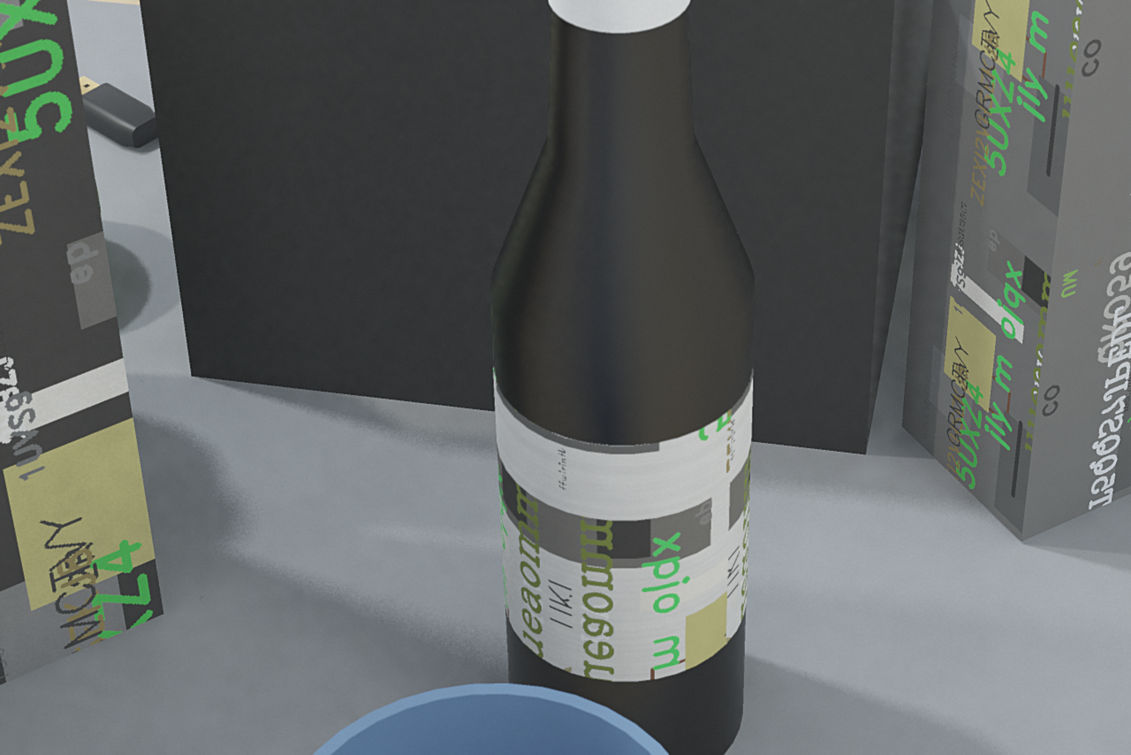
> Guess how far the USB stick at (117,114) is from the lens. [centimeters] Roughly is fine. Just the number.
91
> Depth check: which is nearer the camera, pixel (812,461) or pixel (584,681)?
pixel (584,681)
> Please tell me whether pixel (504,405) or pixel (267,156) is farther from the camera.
pixel (267,156)
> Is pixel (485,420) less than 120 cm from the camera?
Yes
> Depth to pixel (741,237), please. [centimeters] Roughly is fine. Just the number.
75
